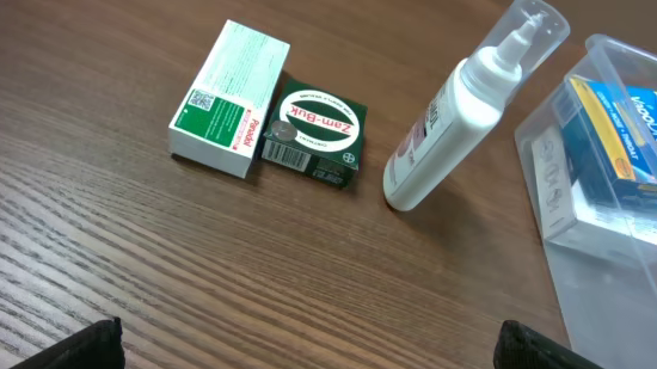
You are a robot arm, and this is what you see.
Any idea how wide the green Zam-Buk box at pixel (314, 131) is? 0.062 m
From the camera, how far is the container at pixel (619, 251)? 0.234 m
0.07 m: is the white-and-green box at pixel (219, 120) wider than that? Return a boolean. False
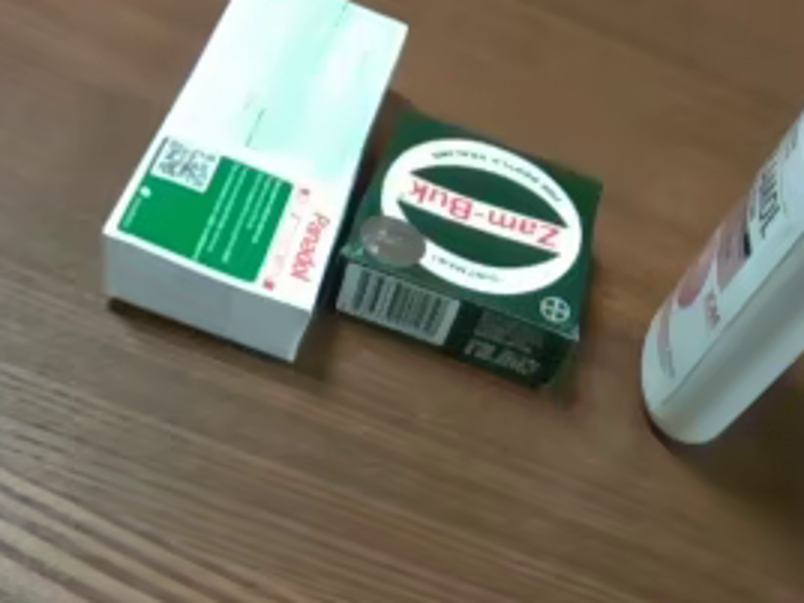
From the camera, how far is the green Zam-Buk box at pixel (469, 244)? 0.256 m
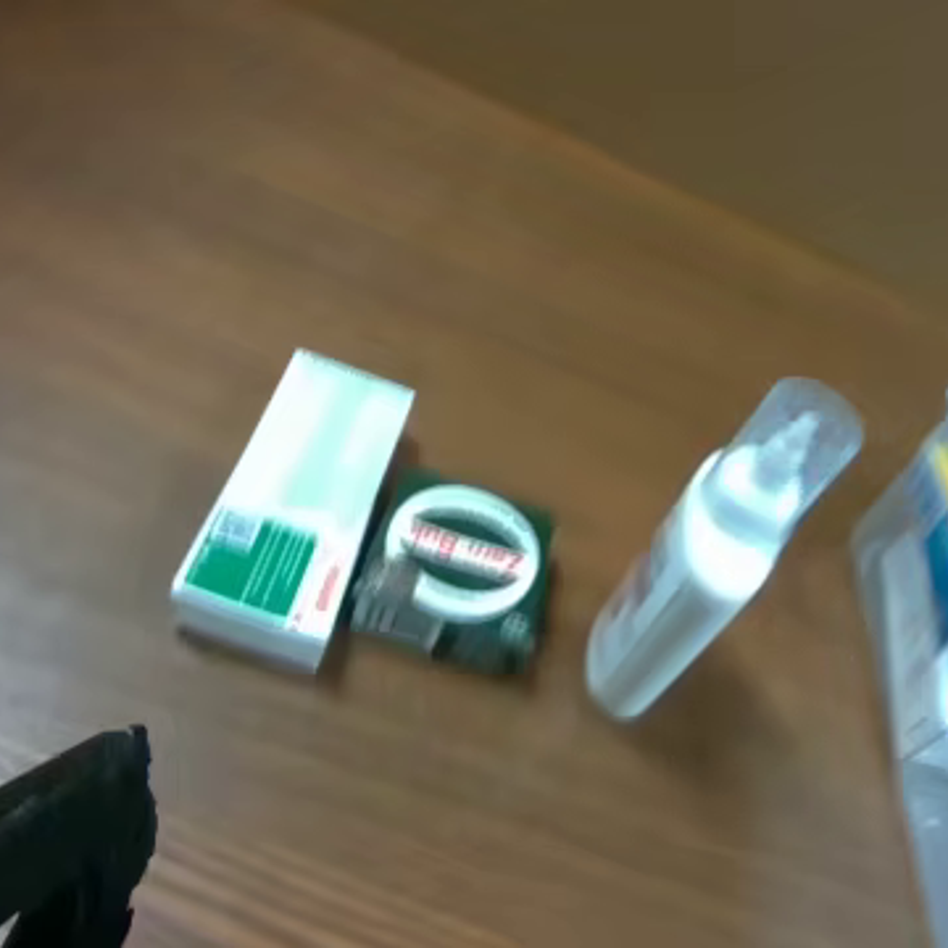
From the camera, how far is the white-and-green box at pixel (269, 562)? 0.279 m
